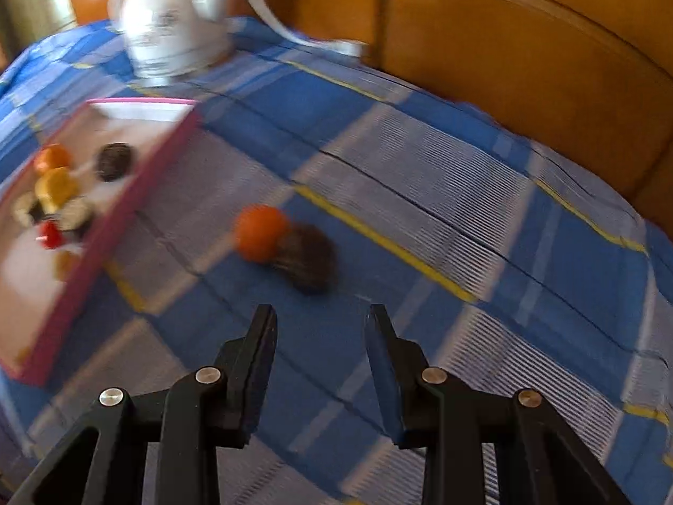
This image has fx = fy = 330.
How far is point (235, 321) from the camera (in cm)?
20.2
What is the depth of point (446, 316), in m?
0.20
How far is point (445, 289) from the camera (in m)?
0.22
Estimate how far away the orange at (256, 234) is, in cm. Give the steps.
Real span ~ 3.9 cm
Opposite edges: (244, 258), (271, 206)
Span in the image = sqrt((271 - 244)**2 + (258 - 206)**2) = 59 px
Depth = focal length * real span / span in the image = 330 * 3.9 / 59 = 21.8 cm
